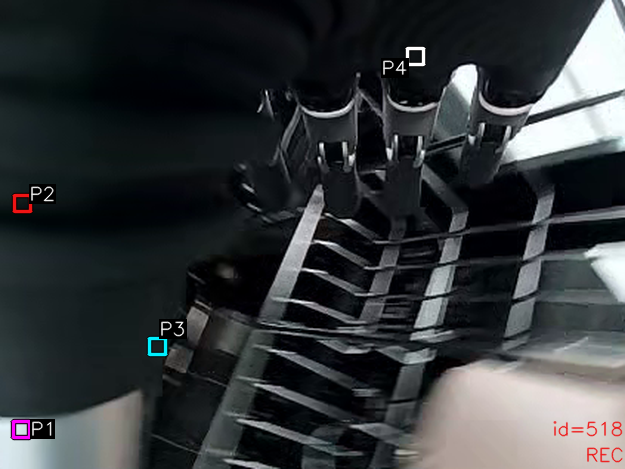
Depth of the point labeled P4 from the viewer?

8.6 cm

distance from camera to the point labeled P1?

7.1 cm

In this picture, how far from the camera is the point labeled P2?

5.2 cm

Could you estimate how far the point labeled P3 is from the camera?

7.6 cm

